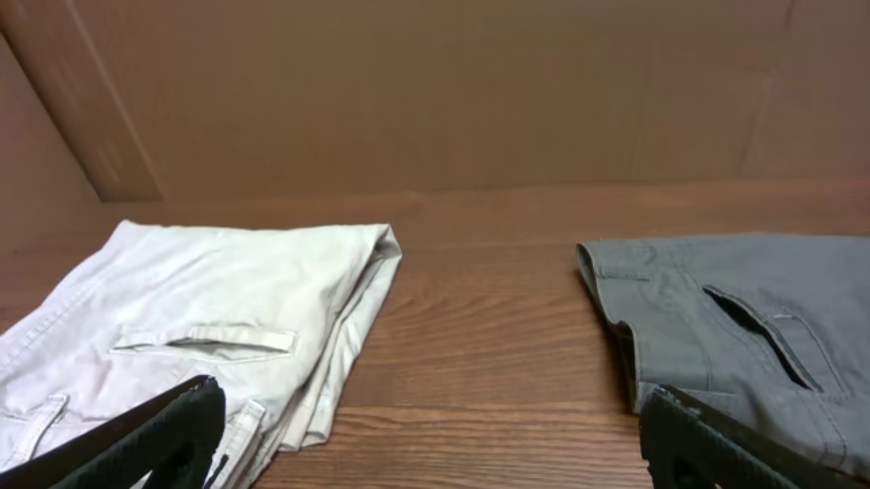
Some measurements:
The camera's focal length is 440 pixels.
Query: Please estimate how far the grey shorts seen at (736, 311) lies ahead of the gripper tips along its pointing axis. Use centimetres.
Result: 19.3 cm
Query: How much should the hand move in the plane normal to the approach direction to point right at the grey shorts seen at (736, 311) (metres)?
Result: 0.216 m right; 0.110 m down
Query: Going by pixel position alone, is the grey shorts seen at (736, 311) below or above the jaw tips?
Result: above
